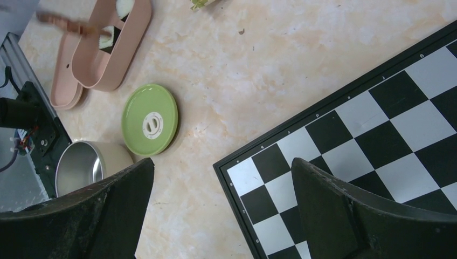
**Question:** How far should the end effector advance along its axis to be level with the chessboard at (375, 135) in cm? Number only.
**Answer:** 6.2

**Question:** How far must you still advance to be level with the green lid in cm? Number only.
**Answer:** 18.0

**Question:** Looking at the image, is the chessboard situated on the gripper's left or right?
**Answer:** right

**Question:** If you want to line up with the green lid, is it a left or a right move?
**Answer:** left

